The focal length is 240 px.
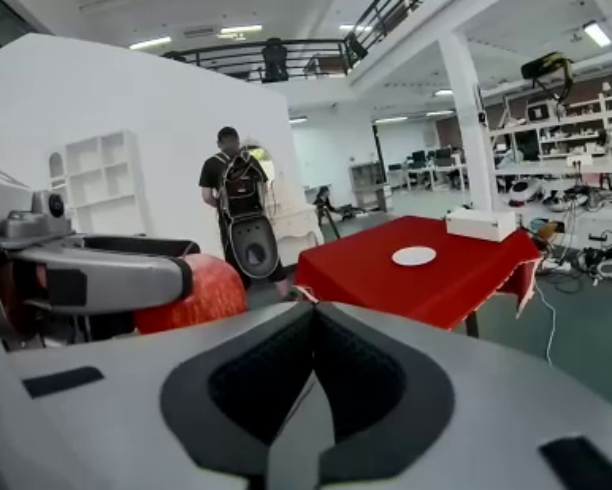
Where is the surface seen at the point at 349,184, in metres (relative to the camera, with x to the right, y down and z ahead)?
(1.035, -1.410, 5.491)

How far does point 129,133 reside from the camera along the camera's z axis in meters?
1.931

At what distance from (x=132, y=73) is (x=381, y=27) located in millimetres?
3783

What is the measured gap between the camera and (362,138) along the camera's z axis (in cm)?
532.8

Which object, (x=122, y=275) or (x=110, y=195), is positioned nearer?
(x=122, y=275)

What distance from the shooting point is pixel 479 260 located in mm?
671

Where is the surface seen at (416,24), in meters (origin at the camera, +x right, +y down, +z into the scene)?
(1.326, -2.563, 1.919)

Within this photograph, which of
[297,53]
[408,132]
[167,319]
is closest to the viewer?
[167,319]

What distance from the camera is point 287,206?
268.7 cm

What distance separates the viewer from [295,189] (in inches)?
105.08

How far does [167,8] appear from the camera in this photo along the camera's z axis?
3.740 meters

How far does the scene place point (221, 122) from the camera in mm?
2306

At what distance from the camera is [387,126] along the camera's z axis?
6.270 metres

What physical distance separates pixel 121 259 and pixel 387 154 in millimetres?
7428

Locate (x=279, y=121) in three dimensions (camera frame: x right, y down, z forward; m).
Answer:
(-0.314, -1.386, 2.467)

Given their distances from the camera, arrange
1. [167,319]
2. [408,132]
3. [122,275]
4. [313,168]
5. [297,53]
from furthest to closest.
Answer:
[408,132]
[313,168]
[297,53]
[167,319]
[122,275]

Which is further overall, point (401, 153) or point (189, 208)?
point (401, 153)

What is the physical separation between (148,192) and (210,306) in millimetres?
2697

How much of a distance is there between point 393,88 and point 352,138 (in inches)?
60.47

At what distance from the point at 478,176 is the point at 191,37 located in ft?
24.946

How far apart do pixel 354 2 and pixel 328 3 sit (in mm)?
1786

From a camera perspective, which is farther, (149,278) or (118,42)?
(118,42)

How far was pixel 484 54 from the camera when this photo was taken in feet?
8.724
